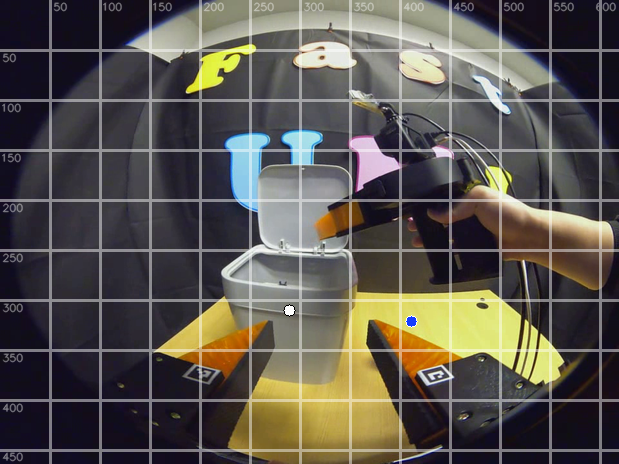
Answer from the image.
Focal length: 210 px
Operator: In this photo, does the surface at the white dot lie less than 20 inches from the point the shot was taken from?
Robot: yes
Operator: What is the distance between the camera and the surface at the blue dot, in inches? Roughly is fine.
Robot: approximately 21 inches
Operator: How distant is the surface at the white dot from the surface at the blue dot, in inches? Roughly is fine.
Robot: approximately 19 inches
